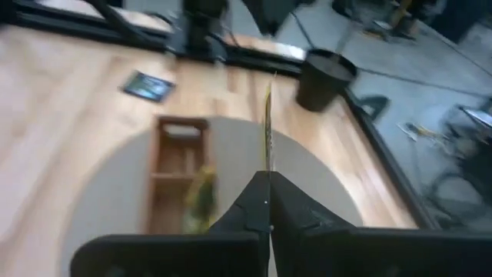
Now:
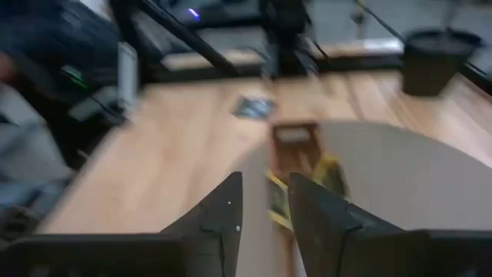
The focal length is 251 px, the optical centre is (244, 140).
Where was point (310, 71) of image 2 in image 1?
[217, 61]
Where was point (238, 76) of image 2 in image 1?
[139, 47]
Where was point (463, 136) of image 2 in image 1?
[330, 152]
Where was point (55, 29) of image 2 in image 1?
out of view
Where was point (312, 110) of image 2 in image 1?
[211, 103]
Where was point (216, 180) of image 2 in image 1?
[80, 168]
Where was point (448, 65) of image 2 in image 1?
[332, 87]
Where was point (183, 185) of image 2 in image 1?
[32, 170]
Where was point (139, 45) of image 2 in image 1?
out of view
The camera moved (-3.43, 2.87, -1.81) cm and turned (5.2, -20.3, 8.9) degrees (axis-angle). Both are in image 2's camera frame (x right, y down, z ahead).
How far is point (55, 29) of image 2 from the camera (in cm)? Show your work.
Same point in image 1: out of view, so can't triangulate
Depth by eye ~ 69.0 cm
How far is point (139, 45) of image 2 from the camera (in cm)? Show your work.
Same point in image 1: out of view, so can't triangulate
Depth by eye ~ 58.9 cm
